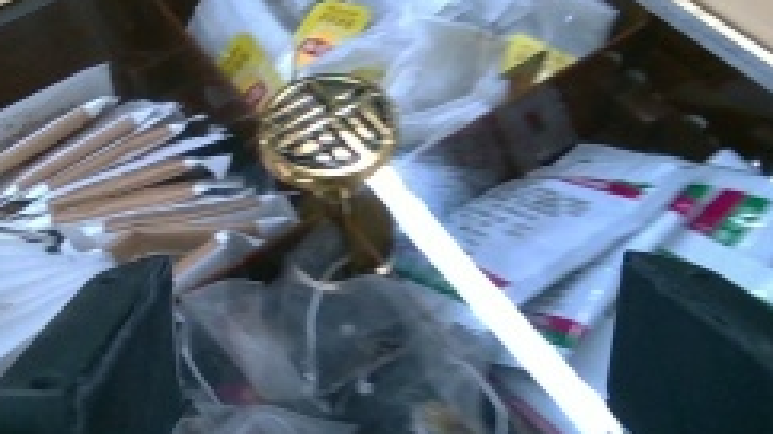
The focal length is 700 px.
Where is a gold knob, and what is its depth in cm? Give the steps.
Pixel: (327, 132)
Endpoints: (257, 137), (397, 137)
Size in pixels = 397 - 257 = 140 px
Real size: about 3.3 cm
Distance = focal length * real size / size in pixels = 700 * 3.3 / 140 = 16.5 cm
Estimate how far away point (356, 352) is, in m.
0.163
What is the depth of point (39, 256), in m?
0.185
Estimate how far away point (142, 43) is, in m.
0.255
